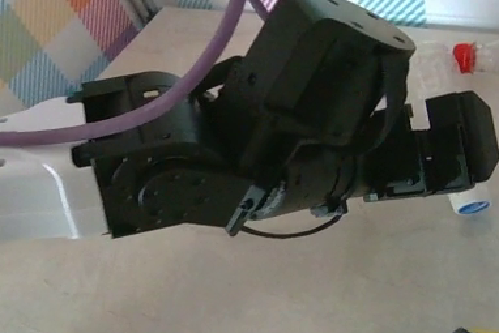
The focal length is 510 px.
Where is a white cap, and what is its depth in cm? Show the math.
Pixel: (468, 203)
Opposite edges: (453, 207), (489, 194)
Apparent size = √((489 − 453)² + (207 − 194)²) = 38 px
True size ≈ 3.0 cm
Depth = focal length × true size / apparent size = 510 × 3.0 / 38 = 40.3 cm
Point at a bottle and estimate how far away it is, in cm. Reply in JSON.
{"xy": [436, 69], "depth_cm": 51.8}
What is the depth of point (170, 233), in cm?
57.5
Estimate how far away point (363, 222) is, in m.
0.480
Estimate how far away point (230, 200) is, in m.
0.262
